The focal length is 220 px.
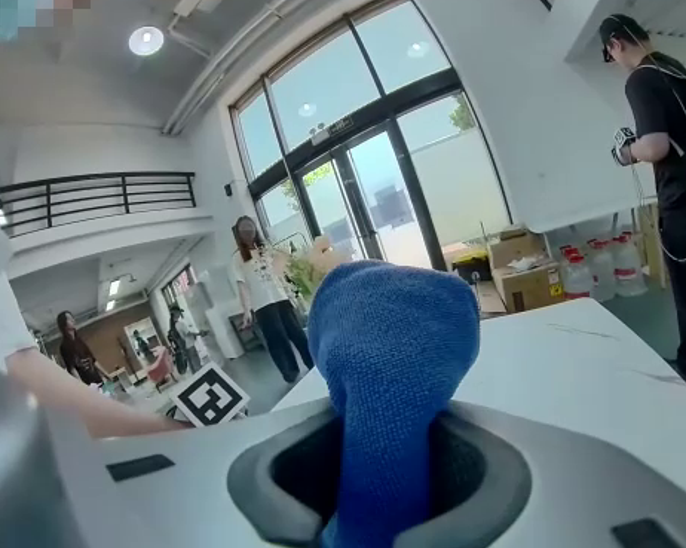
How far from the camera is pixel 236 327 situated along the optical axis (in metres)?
3.83

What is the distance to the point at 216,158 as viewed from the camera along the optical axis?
142.19 inches

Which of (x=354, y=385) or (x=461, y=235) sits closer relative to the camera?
(x=354, y=385)

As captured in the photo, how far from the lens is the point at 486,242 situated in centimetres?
203.0

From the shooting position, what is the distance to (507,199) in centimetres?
194.7

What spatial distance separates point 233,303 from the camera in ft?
13.02

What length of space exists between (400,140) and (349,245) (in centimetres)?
150.0

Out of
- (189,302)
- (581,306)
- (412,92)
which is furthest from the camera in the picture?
(189,302)

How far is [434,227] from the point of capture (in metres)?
2.47

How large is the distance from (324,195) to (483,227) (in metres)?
2.12

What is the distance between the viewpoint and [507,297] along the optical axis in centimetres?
140.2

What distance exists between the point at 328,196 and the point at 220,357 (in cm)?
354.7

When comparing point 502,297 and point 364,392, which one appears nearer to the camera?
point 364,392

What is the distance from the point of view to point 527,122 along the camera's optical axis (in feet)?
4.90

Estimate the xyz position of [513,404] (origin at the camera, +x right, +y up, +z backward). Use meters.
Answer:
(0.220, -0.176, -0.217)

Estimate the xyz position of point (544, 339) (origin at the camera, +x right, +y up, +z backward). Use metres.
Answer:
(0.357, -0.119, -0.295)

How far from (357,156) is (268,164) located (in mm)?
1577

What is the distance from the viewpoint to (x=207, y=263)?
4.35m

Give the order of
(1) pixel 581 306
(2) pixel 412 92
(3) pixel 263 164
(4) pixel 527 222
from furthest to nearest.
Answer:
(3) pixel 263 164, (2) pixel 412 92, (4) pixel 527 222, (1) pixel 581 306

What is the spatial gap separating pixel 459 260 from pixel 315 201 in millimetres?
2127

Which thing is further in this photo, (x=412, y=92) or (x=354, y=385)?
(x=412, y=92)

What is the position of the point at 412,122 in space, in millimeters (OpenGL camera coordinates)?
(775, 1862, -2356)

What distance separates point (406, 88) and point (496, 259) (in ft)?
7.48
